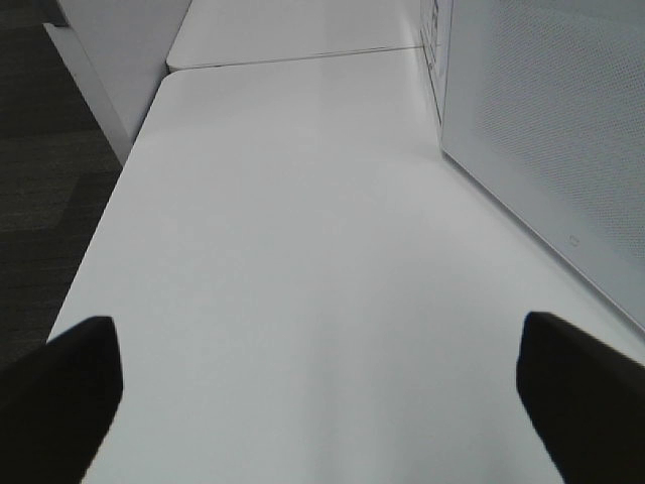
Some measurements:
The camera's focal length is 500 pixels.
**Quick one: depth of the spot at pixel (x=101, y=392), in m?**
0.110 m

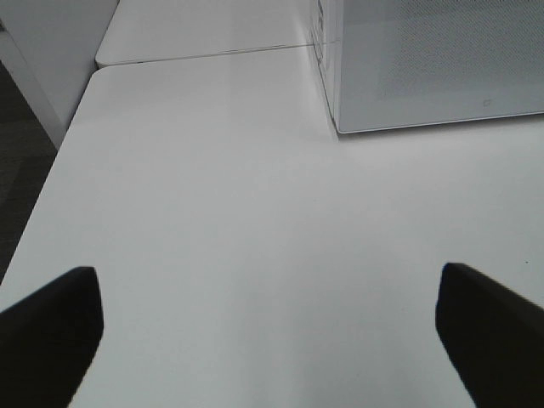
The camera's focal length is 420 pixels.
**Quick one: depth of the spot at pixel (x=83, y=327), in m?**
0.109 m

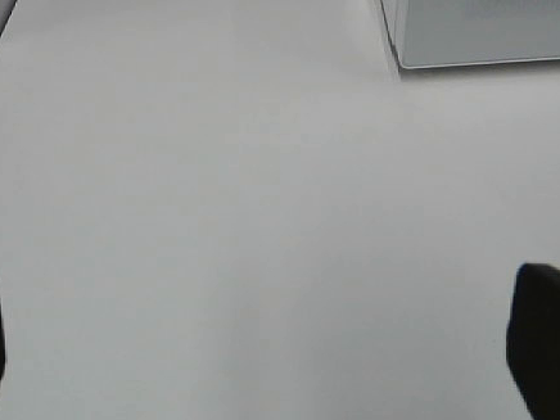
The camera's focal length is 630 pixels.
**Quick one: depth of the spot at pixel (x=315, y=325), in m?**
0.399 m

